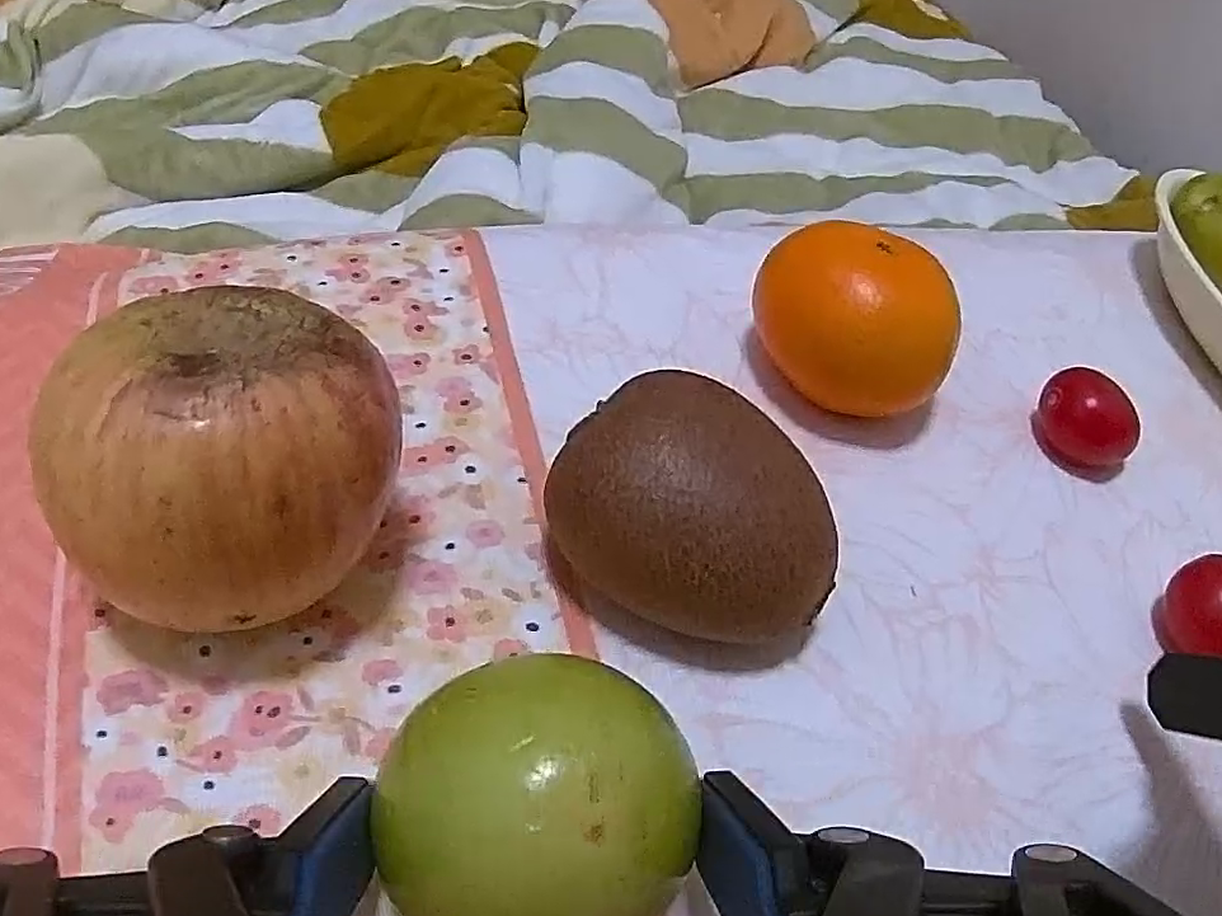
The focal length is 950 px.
Operator: For the large green fruit @ (537, 807) and the kiwi @ (685, 508), whose distance to the camera is larger? Use a full sentence.
Robot: Of the large green fruit @ (537, 807) and the kiwi @ (685, 508), the one with the larger depth is the kiwi.
Operator: For my lab report, what is the width of the kiwi @ (685, 508)? Use a full sentence.
Robot: The span of the kiwi @ (685, 508) from edge to edge is 6.3 cm.
Operator: Could you work out the distance between the kiwi @ (685, 508) and the large green fruit @ (537, 807)? Use a full sentence.
Robot: Going straight from the kiwi @ (685, 508) to the large green fruit @ (537, 807) covers 7.7 cm.
